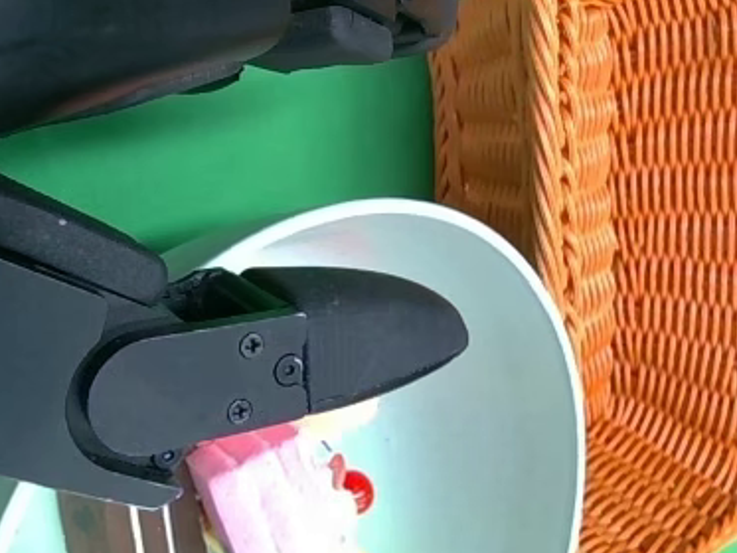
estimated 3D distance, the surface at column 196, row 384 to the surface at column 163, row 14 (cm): 5.4
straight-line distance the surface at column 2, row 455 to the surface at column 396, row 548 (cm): 23.3
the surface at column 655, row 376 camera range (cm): 42.5
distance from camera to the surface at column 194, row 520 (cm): 23.2
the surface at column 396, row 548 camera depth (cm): 30.7
